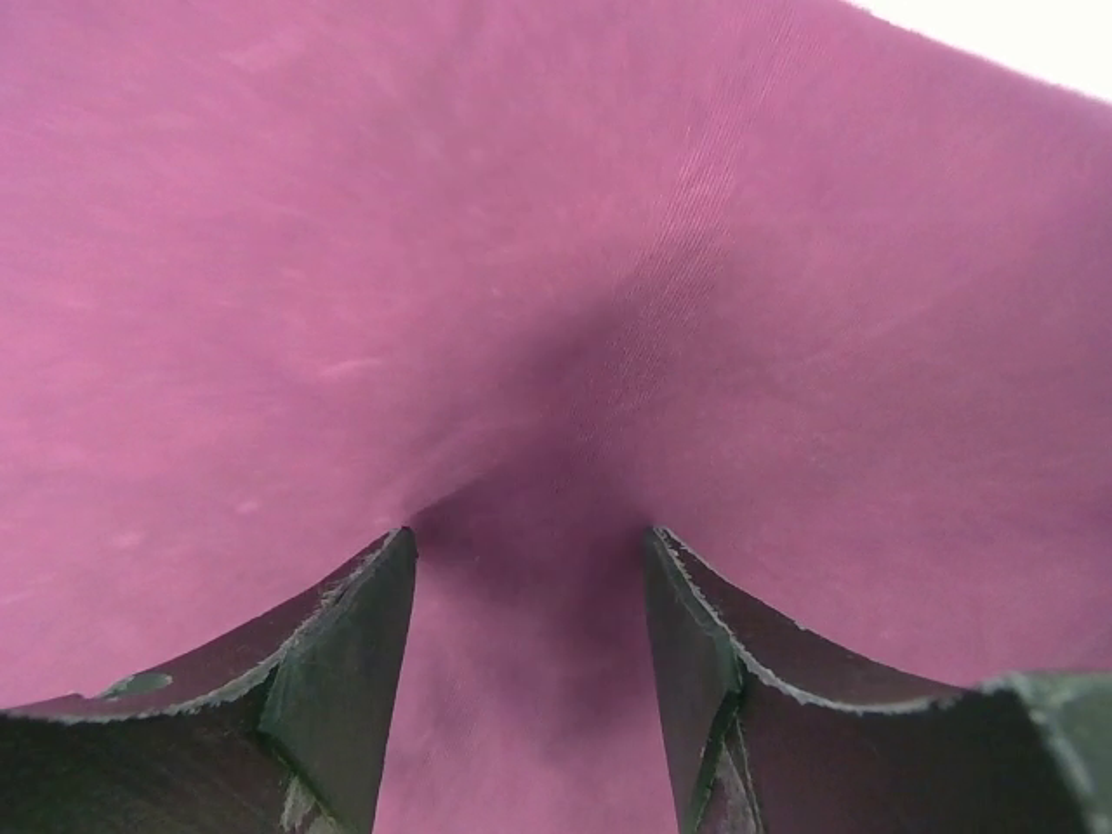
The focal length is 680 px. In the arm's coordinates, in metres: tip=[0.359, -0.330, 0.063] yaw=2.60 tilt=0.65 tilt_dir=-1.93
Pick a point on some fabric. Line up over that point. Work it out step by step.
Fabric: at (523, 261)
Going straight down, the gripper lands at: (531, 530)
Error right in the image ≈ -0.004 m
Error up in the image ≈ 0.058 m
Image right, in the arm's axes = (cos(yaw), sin(yaw)) = (cos(2.60), sin(2.60)) = (-0.857, 0.516)
Image up, in the arm's axes = (-sin(yaw), cos(yaw)) = (-0.516, -0.857)
Move = error right · image right + error up · image up = -0.004 · (-0.857, 0.516) + 0.058 · (-0.516, -0.857) = (-0.027, -0.052) m
Goal = tip + move = (0.359, -0.330) + (-0.027, -0.052) = (0.332, -0.382) m
Length of the move = √((-0.027)² + (-0.052)²) = 0.059 m
Lined up before moving (within 0.02 m)? 0.059 ≥ 0.02, so no
